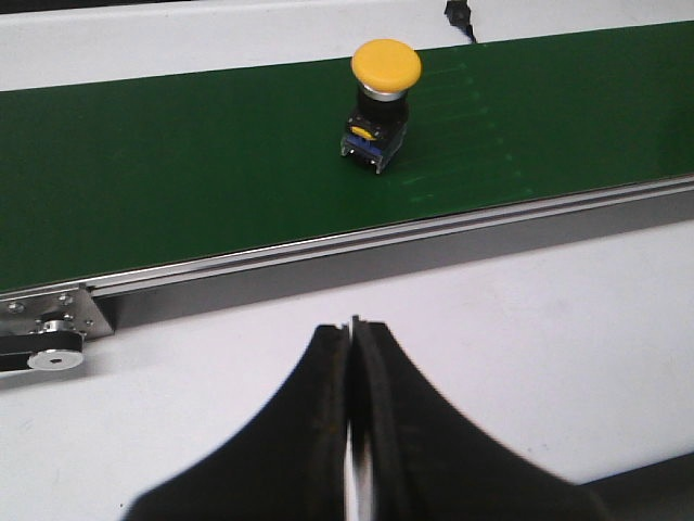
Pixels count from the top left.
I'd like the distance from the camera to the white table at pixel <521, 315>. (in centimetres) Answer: 37.7 centimetres
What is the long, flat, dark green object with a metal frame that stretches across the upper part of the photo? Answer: It is a conveyor belt.
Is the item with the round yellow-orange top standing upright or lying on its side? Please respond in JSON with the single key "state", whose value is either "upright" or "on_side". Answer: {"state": "upright"}
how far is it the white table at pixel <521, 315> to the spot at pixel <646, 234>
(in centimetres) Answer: 13.3 centimetres
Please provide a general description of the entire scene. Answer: The photo looks down on a white surface, across which runs a long, dark green band with a metal frame along its edge. A small item with a round yellow-orange top and a dark body rests on the green band. The dark fingers of a gripper extend into view from the bottom of the photo.
